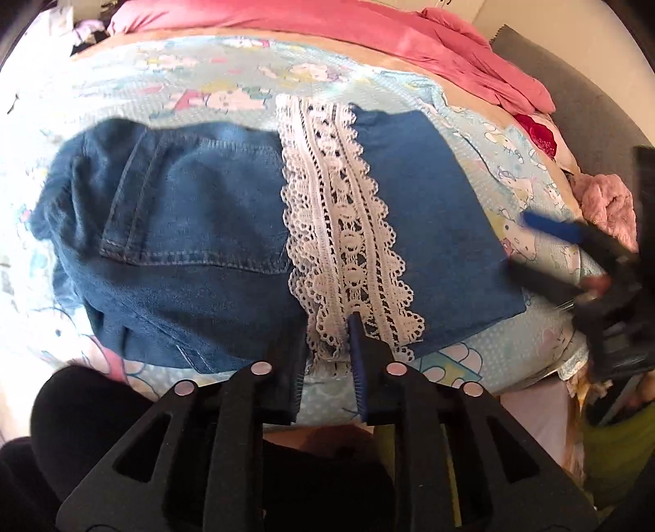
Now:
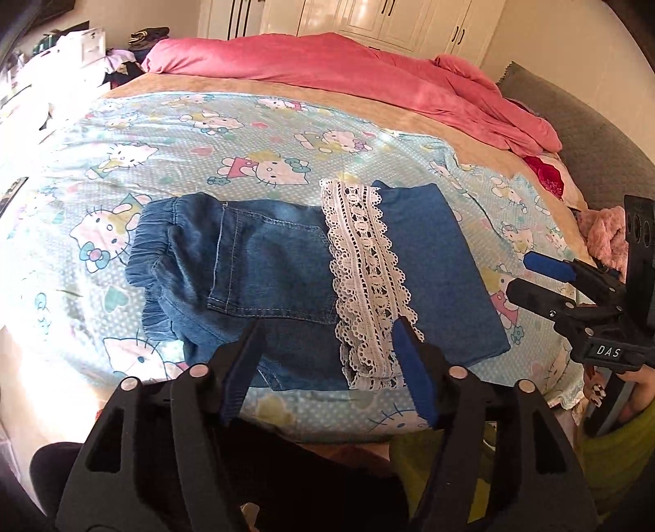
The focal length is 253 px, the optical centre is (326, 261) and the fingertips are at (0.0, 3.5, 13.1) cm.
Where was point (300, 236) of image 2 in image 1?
[245, 159]
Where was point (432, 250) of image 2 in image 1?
[423, 181]
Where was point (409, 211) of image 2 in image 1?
[392, 135]
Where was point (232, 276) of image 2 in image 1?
[139, 210]
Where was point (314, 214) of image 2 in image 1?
[268, 137]
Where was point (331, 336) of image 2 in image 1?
[281, 292]
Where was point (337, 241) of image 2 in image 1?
[291, 160]
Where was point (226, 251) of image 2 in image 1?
[136, 178]
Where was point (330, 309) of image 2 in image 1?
[280, 251]
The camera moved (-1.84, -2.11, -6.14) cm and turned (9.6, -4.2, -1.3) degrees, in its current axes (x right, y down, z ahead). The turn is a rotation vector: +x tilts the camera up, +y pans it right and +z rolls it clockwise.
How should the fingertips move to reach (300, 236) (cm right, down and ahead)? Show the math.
In image 1: (245, 159)
Lens distortion: too large to triangulate
Depth by eye ≈ 23.0 cm
Right of the camera = (x - centre x) * depth / focal length = (300 - 326) * 23.0 / 253 = -2.4 cm
Down from the camera = (y - centre y) * depth / focal length = (236 - 261) * 23.0 / 253 = -2.3 cm
Offset = (right, down, depth) - fingertips = (-2.4, -2.3, 23.0) - (0.0, 3.5, 13.1) = (-2.4, -5.8, 9.9) cm
Between the fingers? no
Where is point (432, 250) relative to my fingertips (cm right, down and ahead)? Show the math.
In image 1: (423, 181)
Lens distortion: too large to triangulate
Depth by eye ≈ 25.5 cm
Right of the camera ≈ 11.4 cm
Down from the camera ≈ -1.1 cm
Offset = (right, down, depth) - fingertips = (11.4, -1.1, 25.5) - (0.0, 3.5, 13.1) = (11.4, -4.6, 12.4) cm
Between the fingers? no
